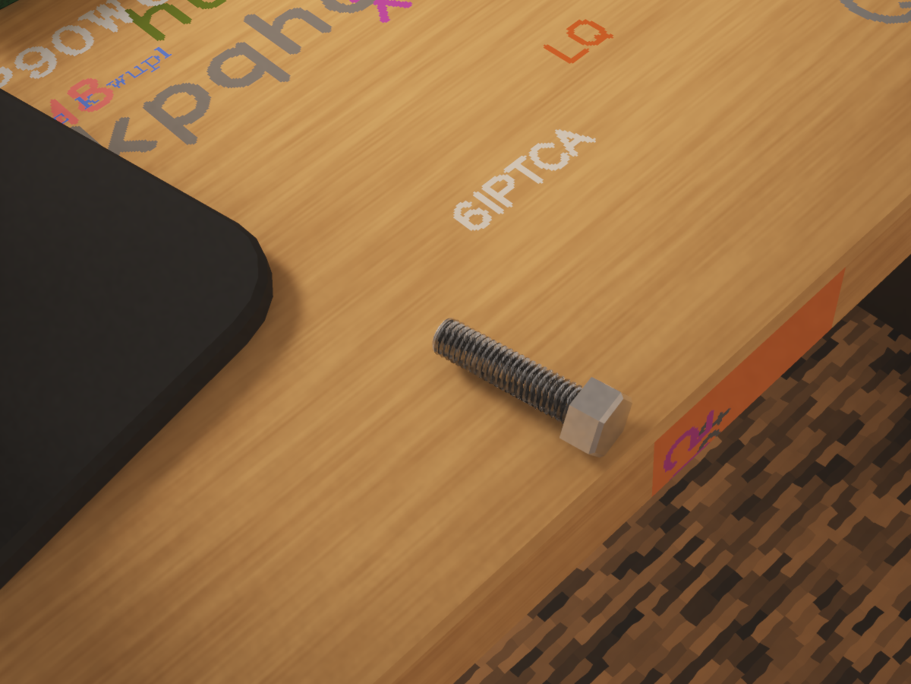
Report the depth value at the bolt at [539, 387]. Answer in a sentence.
The bolt at [539, 387] has a depth from the camera of 282 mm.
Depth to the point at [181, 213], please. Answer in a sentence.
Measured from the camera, the point at [181, 213] is 329 mm away.
What is the distance between the point at [181, 213] and the point at [7, 460], measured point to point? Answer in a sentence.
The estimated distance from the point at [7, 460] to the point at [181, 213] is 81 mm.
By how much does the camera's distance to the point at [330, 201] exceed its distance to the point at [648, 456]? Answer in a sentence.
The camera's distance to the point at [330, 201] is greater than its distance to the point at [648, 456] by 51 mm.
Which one is farther, camera-wise: the point at [85, 628] or the point at [499, 659]? Answer in a sentence.
In this photo, of the point at [85, 628] and the point at [499, 659], the more distant one is the point at [499, 659].
How far from the bolt at [539, 387] is the point at [114, 312]? Answer in a sentence.
In the real scene, the point at [114, 312] and the bolt at [539, 387] are separated by 111 mm, point to point.
